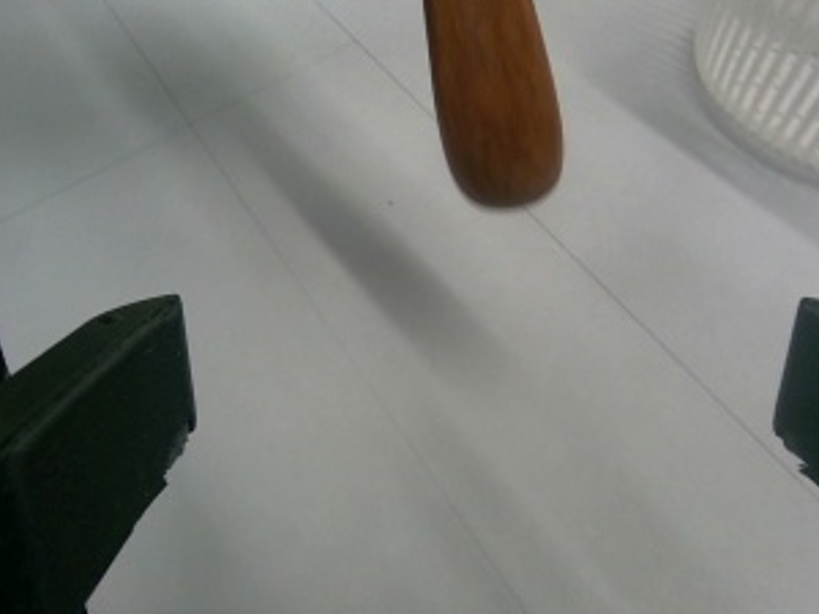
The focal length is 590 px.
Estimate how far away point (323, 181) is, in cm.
25.9
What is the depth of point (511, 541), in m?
0.182
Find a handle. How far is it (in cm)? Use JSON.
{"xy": [495, 94], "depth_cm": 13.5}
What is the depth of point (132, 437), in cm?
7.4
